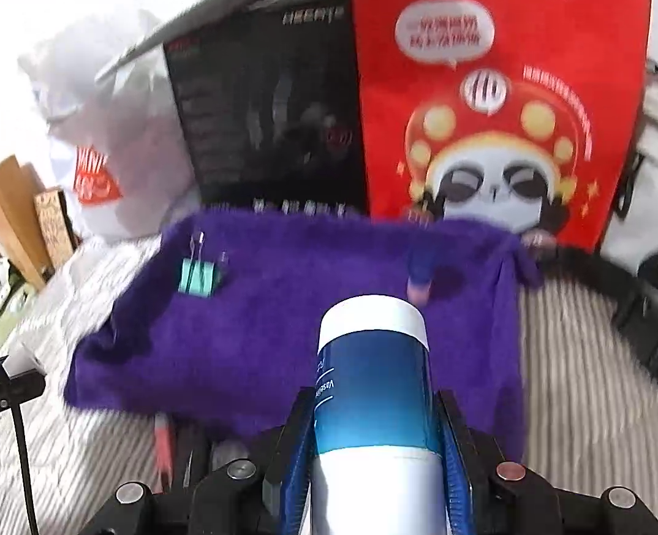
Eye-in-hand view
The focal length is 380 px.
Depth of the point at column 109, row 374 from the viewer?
24.6 centimetres
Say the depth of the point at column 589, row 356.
23.2 centimetres
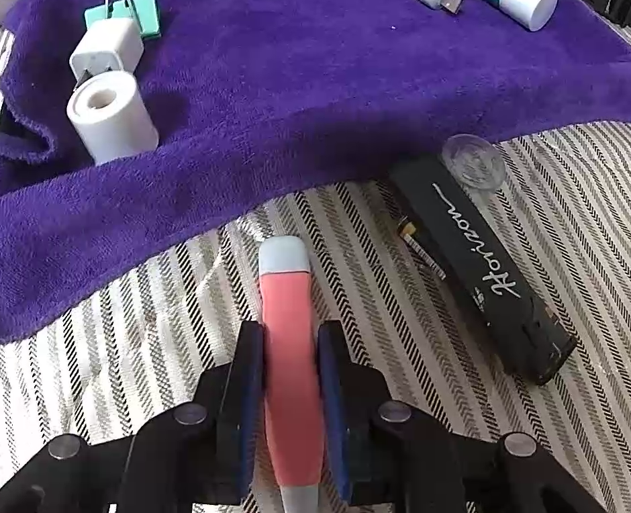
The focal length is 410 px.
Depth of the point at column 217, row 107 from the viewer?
16.5 centimetres
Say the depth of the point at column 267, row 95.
16.9 centimetres
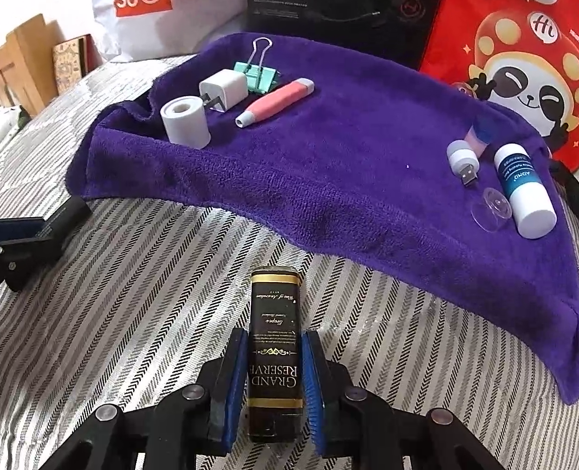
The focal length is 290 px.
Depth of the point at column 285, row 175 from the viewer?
12.5 centimetres
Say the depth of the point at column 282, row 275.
13.0 centimetres
